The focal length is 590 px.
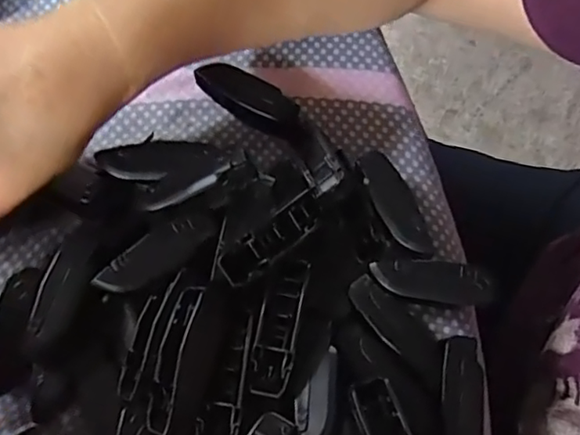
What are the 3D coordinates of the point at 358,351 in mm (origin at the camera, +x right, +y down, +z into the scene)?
(29, 56, 247)

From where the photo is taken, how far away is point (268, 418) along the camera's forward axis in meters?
0.23

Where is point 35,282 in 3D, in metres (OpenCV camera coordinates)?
(-0.108, 0.027, 0.253)

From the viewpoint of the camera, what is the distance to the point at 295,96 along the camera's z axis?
30.3cm

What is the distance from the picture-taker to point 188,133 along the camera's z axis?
0.30m

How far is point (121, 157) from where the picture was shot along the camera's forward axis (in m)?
0.26

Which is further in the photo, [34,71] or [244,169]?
[244,169]

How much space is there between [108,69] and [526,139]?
105.6cm

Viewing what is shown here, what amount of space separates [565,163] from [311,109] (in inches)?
38.64

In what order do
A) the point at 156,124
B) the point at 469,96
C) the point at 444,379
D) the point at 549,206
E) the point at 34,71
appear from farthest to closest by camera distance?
the point at 469,96
the point at 549,206
the point at 156,124
the point at 444,379
the point at 34,71

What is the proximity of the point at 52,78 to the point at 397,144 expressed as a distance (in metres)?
0.16

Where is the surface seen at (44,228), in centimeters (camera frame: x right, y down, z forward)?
(-11.7, 0.5, 28.4)

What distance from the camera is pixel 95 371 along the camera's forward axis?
0.25m

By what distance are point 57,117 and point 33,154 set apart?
0.055 feet

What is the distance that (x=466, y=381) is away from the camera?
24.3 cm

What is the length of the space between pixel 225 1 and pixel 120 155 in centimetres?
8.1

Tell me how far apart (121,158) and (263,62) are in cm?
9.5

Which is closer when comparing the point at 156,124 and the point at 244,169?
the point at 244,169

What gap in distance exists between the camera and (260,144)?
0.30 meters

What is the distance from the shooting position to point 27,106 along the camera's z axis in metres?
0.22

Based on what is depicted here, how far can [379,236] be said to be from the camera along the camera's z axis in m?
0.27

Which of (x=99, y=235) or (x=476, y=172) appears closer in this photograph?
(x=99, y=235)

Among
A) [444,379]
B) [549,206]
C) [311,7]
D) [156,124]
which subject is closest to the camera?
[444,379]
